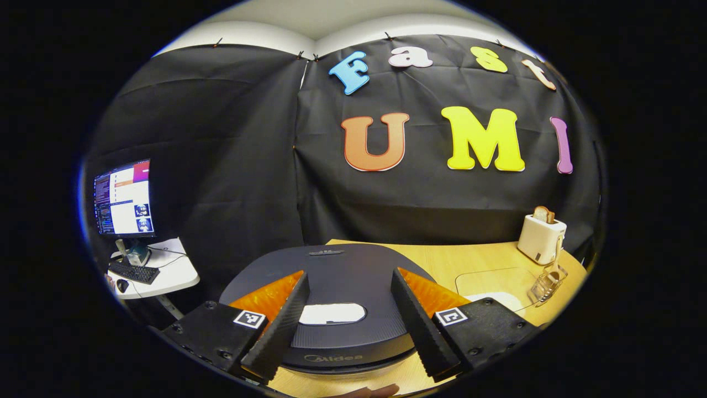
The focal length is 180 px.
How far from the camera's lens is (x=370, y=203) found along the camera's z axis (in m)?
0.730

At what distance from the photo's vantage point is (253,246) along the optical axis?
0.763 m

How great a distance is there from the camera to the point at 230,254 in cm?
68.3

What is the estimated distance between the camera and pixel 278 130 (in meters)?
0.811

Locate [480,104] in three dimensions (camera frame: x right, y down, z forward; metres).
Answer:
(0.516, -0.431, 0.456)

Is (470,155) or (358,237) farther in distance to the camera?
(358,237)

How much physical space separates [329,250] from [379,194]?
0.477 m

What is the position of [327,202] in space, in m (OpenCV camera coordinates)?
(-0.114, 0.012, 0.853)

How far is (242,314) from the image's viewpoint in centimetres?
6.1

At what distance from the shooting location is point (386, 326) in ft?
0.325

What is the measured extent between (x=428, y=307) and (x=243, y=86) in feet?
3.592

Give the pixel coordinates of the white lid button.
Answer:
[331, 314]

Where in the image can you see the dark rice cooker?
(342, 282)

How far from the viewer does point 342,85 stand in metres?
0.786

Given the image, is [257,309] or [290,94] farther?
[290,94]

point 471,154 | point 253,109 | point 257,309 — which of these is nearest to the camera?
point 257,309

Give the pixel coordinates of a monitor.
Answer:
(124, 199)

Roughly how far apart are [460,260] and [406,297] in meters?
0.550

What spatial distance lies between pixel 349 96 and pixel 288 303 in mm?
968

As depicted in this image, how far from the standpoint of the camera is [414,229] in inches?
26.93
